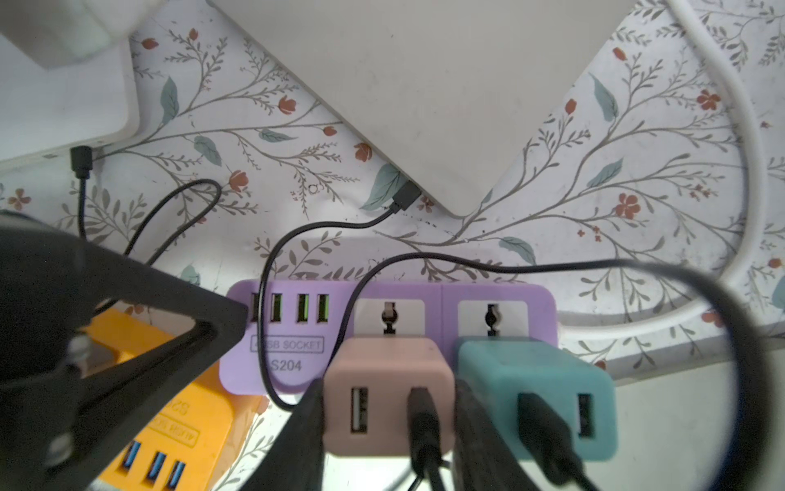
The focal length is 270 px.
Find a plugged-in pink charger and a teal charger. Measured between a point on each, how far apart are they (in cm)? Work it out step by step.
Plugged-in pink charger: pixel (377, 369), depth ≈ 8.5 cm
Teal charger: pixel (505, 367), depth ≈ 9.3 cm
Difference across the image ≈ 4.3 cm
Depth difference = 9.3 - 8.5 = 0.8 cm
Straight-line distance = √(difference across the image² + depth difference²) = √(4.3² + 0.8²) = 4.4 cm
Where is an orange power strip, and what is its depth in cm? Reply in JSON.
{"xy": [184, 451], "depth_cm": 12.2}
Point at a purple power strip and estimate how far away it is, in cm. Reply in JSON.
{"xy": [301, 343], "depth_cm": 12.9}
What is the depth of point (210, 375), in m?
0.133
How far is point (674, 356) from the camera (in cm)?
16.2
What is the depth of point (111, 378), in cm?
7.4
